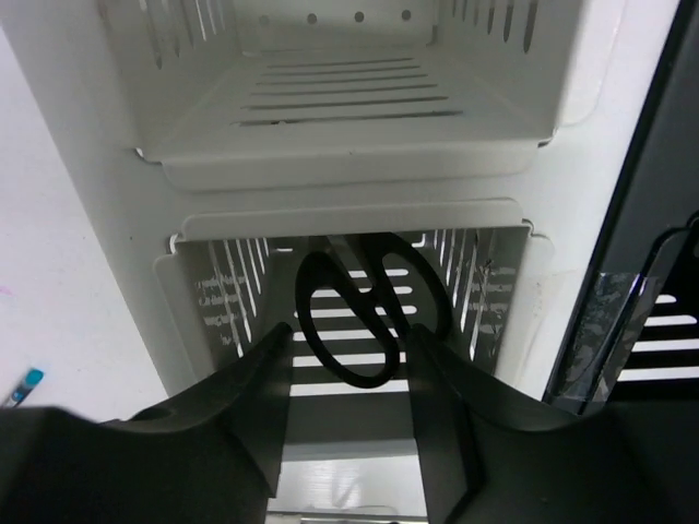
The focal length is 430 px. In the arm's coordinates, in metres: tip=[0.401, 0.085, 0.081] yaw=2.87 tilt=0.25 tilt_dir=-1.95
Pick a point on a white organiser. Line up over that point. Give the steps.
White organiser: pixel (280, 119)
Going straight down, the gripper lands at: (349, 327)
Offset right in the image ≈ -0.014 m
Offset up in the image ≈ 0.077 m
Image right, in the arm's axes = (cos(yaw), sin(yaw)) = (cos(2.87), sin(2.87)) = (-0.963, 0.268)
Image up, in the arm's axes = (-sin(yaw), cos(yaw)) = (-0.268, -0.963)
Move = offset right × image right + offset up × image up = -0.014 × (-0.963, 0.268) + 0.077 × (-0.268, -0.963) = (-0.007, -0.078) m
Goal = tip + move = (0.401, 0.085) + (-0.007, -0.078) = (0.394, 0.007) m
Length of the move = √((-0.007)² + (-0.078)²) = 0.078 m
Already lined up (within 0.02 m)? 0.078 ≥ 0.02, so no
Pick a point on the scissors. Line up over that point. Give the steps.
Scissors: pixel (321, 270)
Going straight down, the gripper lands at: (349, 327)
Offset right in the image ≈ -0.010 m
Offset up in the image ≈ 0.020 m
Image right, in the arm's axes = (cos(yaw), sin(yaw)) = (cos(2.87), sin(2.87)) = (-0.963, 0.268)
Image up, in the arm's axes = (-sin(yaw), cos(yaw)) = (-0.268, -0.963)
Move = offset right × image right + offset up × image up = -0.010 × (-0.963, 0.268) + 0.020 × (-0.268, -0.963) = (0.004, -0.022) m
Goal = tip + move = (0.401, 0.085) + (0.004, -0.022) = (0.405, 0.063) m
Length of the move = √(0.004² + (-0.022)²) = 0.022 m
Already lined up (within 0.02 m)? 0.022 ≥ 0.02, so no
